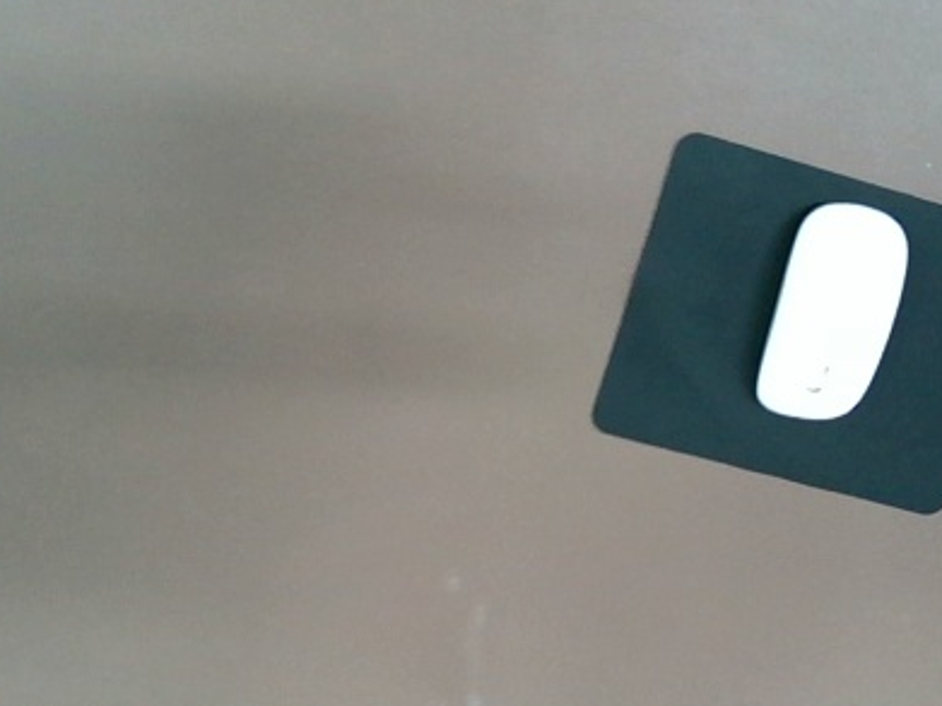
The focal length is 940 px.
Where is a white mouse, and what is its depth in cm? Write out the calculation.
Pixel: (837, 309)
Opposite edges: (808, 417), (864, 205)
Span in pixels = √((864 - 808)² + (417 - 205)²) = 219 px
Physical span ≈ 11.0 cm
Depth = focal length × physical span / span in pixels = 940 × 11.0 / 219 = 47.2 cm
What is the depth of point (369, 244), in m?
0.465
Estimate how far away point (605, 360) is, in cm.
48.8
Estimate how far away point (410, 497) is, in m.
0.518
